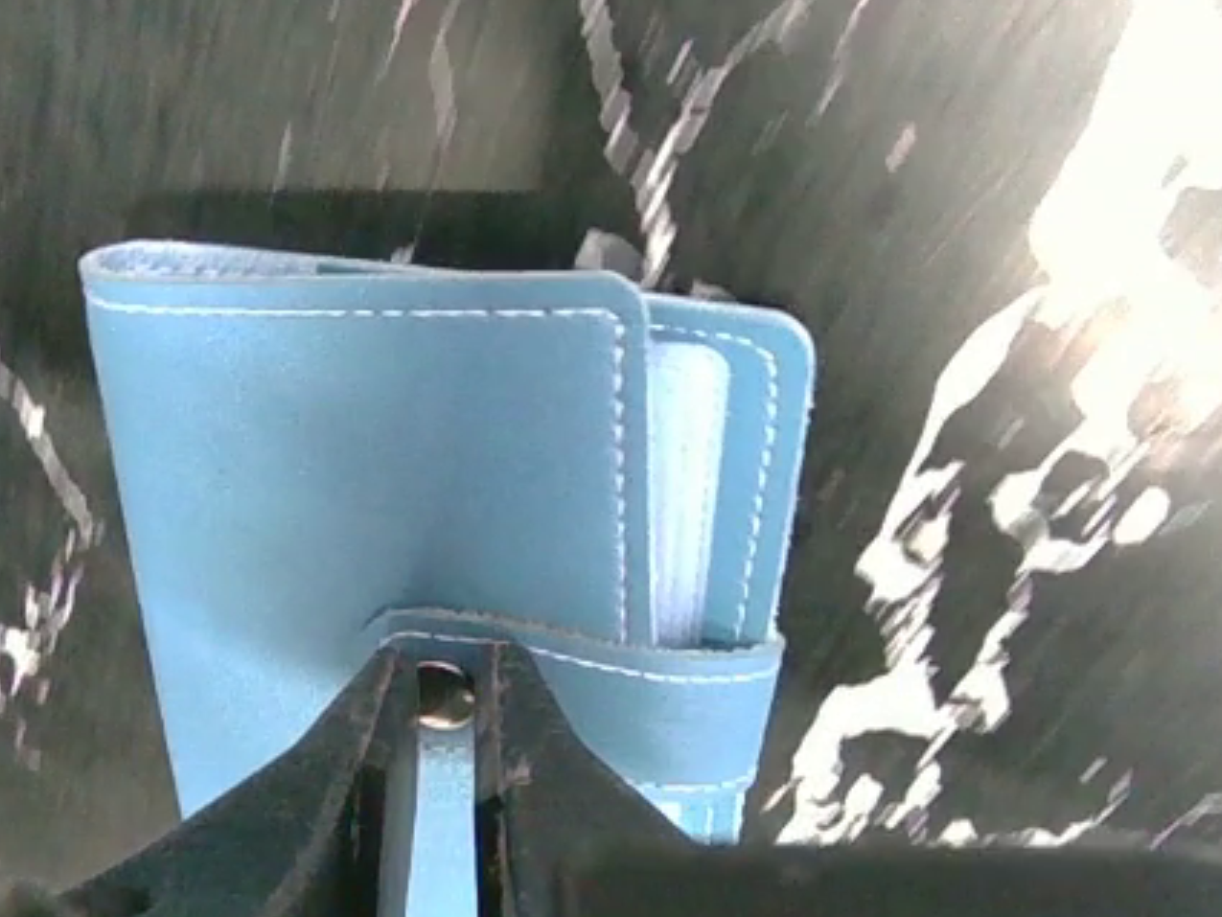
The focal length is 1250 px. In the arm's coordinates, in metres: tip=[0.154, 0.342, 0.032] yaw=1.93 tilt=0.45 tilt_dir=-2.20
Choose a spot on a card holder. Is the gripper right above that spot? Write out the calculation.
Card holder: pixel (449, 461)
Where the gripper would land: (486, 585)
Offset right in the image ~ 0.000 m
Offset up in the image ~ 0.027 m
Image right, in the arm's axes = (cos(yaw), sin(yaw)) = (cos(1.93), sin(1.93)) = (-0.352, 0.936)
Image up, in the arm's axes = (-sin(yaw), cos(yaw)) = (-0.936, -0.352)
Move = offset right * image right + offset up * image up = 0.000 * (-0.352, 0.936) + 0.027 * (-0.936, -0.352) = (-0.025, -0.010) m
New position = tip + move = (0.154, 0.342) + (-0.025, -0.010) = (0.129, 0.332) m
Length of the move = sqrt((-0.025)**2 + (-0.010)**2) = 0.027 m
Lined up (within 0.02 m)? 0.027 >= 0.02, so no
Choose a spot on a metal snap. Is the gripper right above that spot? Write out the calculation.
Metal snap: pixel (441, 682)
Where the gripper would land: (486, 585)
Offset right in the image ~ -0.001 m
Offset up in the image ~ -0.004 m
Image right, in the arm's axes = (cos(yaw), sin(yaw)) = (cos(1.93), sin(1.93)) = (-0.352, 0.936)
Image up, in the arm's axes = (-sin(yaw), cos(yaw)) = (-0.936, -0.352)
Move = offset right * image right + offset up * image up = -0.001 * (-0.352, 0.936) + (-0.004) * (-0.936, -0.352) = (0.004, 0.000) m
New position = tip + move = (0.154, 0.342) + (0.004, 0.000) = (0.158, 0.342) m
Length of the move = sqrt(0.004**2 + 0.000**2) = 0.004 m
Lined up (within 0.02 m)? 0.004 < 0.02, so yes
